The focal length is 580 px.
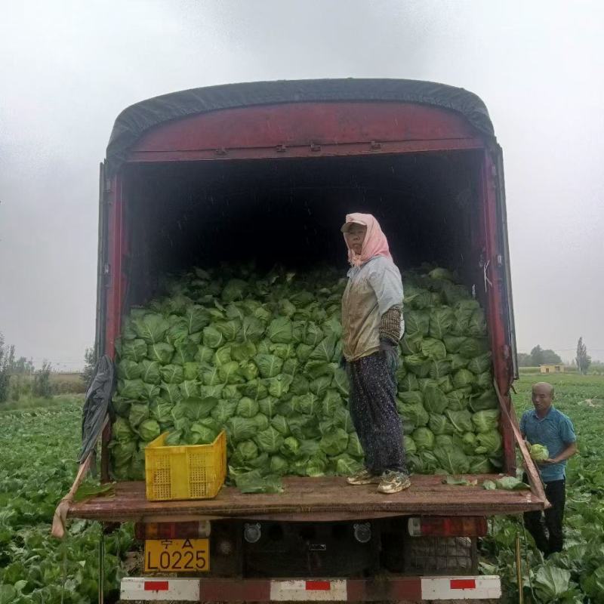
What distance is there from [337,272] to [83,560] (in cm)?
339

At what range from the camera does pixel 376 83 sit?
364 cm

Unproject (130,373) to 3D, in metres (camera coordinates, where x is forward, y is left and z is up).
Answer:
(3.84, 1.14, -0.47)

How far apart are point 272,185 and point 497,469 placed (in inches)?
123

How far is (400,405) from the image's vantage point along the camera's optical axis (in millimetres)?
3883

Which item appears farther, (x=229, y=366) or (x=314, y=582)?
(x=229, y=366)

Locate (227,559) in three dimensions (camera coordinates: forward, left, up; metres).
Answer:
(3.04, 0.39, -1.35)

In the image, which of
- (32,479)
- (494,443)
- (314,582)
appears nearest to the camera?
(314,582)

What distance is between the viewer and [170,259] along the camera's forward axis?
223 inches

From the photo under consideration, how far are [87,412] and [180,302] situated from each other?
1.26 metres

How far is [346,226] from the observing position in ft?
11.7

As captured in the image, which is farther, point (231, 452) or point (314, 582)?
point (231, 452)

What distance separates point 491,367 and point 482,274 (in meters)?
0.64

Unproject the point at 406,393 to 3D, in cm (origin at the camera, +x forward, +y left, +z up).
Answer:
(391, -71, -62)

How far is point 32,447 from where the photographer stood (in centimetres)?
1314

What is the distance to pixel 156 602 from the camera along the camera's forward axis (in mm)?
3555

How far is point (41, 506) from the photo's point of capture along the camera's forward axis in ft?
20.6

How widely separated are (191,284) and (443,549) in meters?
3.21

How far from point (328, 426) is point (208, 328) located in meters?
1.14

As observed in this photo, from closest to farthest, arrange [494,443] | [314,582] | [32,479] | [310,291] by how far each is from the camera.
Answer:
[314,582] < [494,443] < [310,291] < [32,479]

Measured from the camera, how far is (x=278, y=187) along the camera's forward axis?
5473 millimetres

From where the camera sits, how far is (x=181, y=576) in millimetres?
3111

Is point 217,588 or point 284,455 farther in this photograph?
point 284,455
